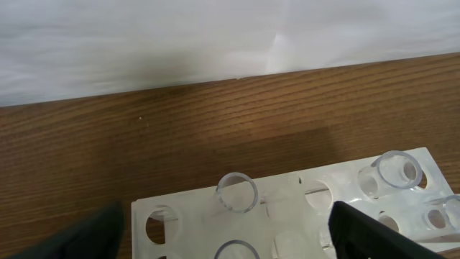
Input: Give the horizontal offset in the image from the fingertips to the rack near x=287, y=209.
Output: That's 33 mm right.
